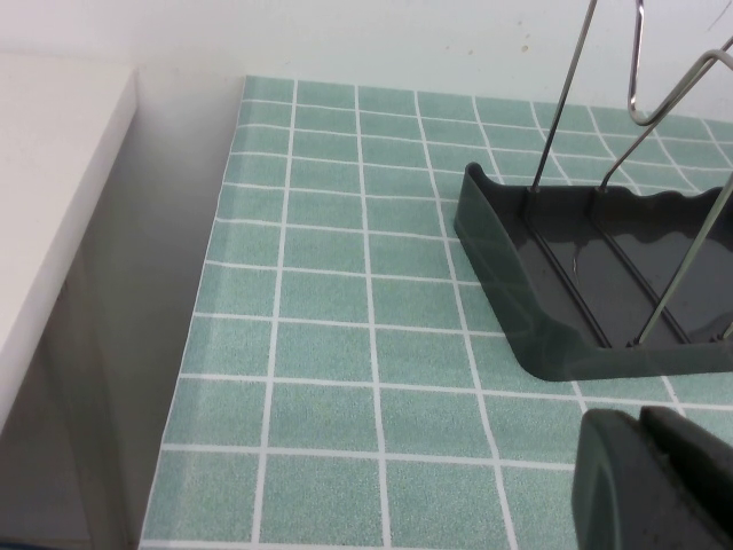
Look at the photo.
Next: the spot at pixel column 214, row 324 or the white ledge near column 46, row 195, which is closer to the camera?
the spot at pixel column 214, row 324
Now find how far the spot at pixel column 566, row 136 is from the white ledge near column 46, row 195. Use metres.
They're about 0.41 m apart.
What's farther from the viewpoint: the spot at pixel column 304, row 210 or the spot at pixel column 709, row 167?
the spot at pixel column 709, row 167
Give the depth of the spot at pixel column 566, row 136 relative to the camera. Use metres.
That's 0.60 m.
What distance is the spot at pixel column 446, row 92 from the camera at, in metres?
It's 0.62 m away.
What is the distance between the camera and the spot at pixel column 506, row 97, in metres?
Roughly 0.62 m from the viewpoint.
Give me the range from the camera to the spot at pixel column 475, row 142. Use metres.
0.55 m from the camera.
